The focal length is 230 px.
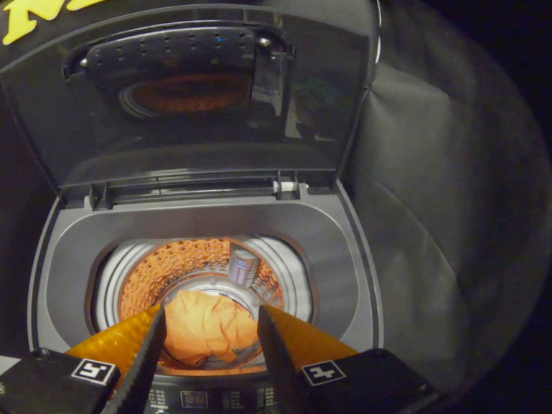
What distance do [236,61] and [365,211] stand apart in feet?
1.897

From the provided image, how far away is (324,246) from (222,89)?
21.0cm

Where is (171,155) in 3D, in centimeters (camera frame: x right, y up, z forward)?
(-11.0, 6.6, 22.6)

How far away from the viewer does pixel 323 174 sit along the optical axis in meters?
0.282

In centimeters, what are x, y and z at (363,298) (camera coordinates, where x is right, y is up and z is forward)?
(9.1, -9.7, 19.8)

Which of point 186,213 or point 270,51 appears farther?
point 186,213

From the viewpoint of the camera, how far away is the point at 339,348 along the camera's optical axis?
91 mm

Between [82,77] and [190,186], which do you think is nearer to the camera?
[82,77]

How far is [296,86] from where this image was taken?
0.189 m

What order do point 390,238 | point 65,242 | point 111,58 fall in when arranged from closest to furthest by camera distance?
point 111,58, point 65,242, point 390,238

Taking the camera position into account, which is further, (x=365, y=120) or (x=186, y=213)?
(x=365, y=120)

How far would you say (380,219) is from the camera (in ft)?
1.951

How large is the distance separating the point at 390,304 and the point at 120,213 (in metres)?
0.628

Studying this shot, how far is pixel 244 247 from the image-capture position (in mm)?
285

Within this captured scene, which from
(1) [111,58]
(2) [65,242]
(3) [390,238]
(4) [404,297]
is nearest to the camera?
(1) [111,58]

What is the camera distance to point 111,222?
0.222 m

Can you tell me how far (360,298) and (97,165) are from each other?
0.327m

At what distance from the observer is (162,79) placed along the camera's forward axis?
0.507 ft

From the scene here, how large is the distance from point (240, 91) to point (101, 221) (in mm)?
227

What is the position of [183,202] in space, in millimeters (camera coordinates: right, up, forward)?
(-101, 6, 240)

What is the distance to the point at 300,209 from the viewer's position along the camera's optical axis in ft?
0.850

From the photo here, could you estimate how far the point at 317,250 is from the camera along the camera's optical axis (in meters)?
0.259

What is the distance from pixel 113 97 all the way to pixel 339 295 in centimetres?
31.8
